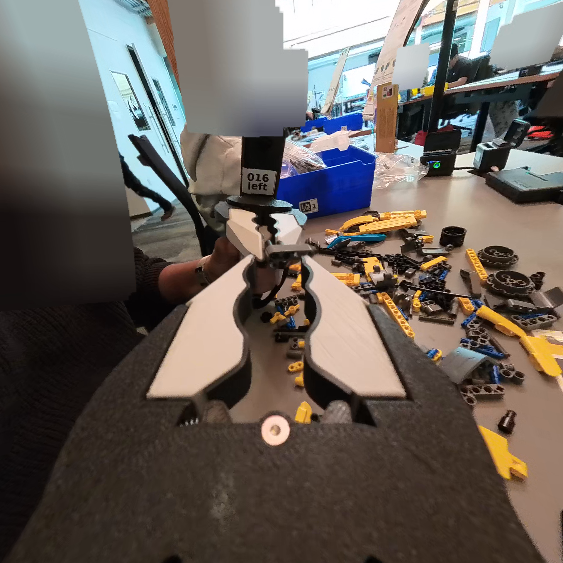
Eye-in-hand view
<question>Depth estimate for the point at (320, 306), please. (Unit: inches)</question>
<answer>4in</answer>
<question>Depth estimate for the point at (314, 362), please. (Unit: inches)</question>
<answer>3in</answer>
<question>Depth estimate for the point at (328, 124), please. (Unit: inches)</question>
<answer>73in</answer>
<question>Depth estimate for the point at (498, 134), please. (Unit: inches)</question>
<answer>106in</answer>
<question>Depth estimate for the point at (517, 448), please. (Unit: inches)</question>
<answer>6in</answer>
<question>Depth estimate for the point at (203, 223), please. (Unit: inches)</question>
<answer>45in</answer>
